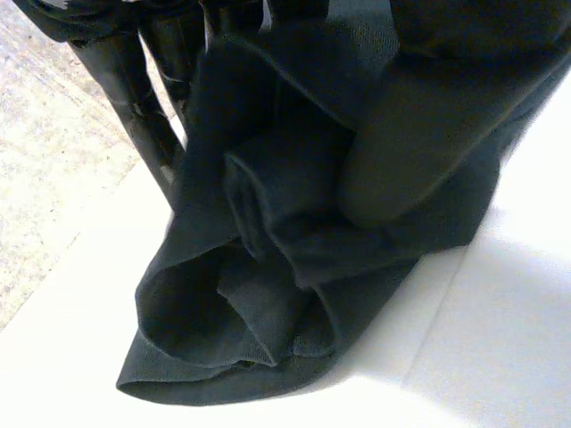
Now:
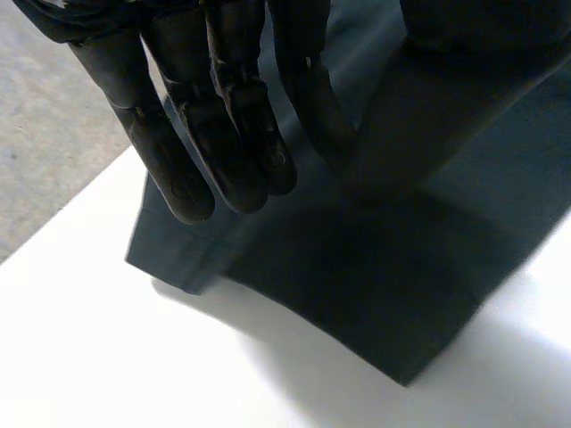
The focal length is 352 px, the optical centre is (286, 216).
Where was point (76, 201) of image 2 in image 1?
[66, 260]
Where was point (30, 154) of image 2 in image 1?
[6, 216]
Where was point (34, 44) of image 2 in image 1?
out of view
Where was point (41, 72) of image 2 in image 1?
[3, 121]
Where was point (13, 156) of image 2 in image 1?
out of view
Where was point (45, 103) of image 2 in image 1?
[13, 156]
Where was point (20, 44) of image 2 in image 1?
out of view
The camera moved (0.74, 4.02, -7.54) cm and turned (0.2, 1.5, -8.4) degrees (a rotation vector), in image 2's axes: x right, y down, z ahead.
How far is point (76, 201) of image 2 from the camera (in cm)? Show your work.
In image 1: (66, 260)
Lens distortion: small
Corrected for the turn = (66, 260) rotated by (-0.2, -1.5, 8.4) degrees = (49, 228)
Shift in x = 49 - 76 = -27 px
Pixels from centre = 49 - 286 = -237 px
Depth = (focal length * move right - pixels from centre * move ahead) / shift = (352 * 0.74 - (-237) * (-7.54)) / (-27) = (260.48 - 1786.98) / (-27) = -1526.5 / (-27) = 56.5 cm
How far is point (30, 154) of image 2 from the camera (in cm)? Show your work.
In image 1: (6, 216)
Lens distortion: small
Corrected for the turn = (6, 216) rotated by (-0.2, -1.5, 8.4) degrees = (-6, 175)
Shift in x = -6 - 30 = -36 px
Pixels from centre = -6 - 286 = -292 px
Depth = (focal length * move right - pixels from centre * move ahead) / shift = (352 * 0.74 - (-292) * (-7.54)) / (-36) = (260.48 - 2201.68) / (-36) = -1941.2 / (-36) = 53.9 cm
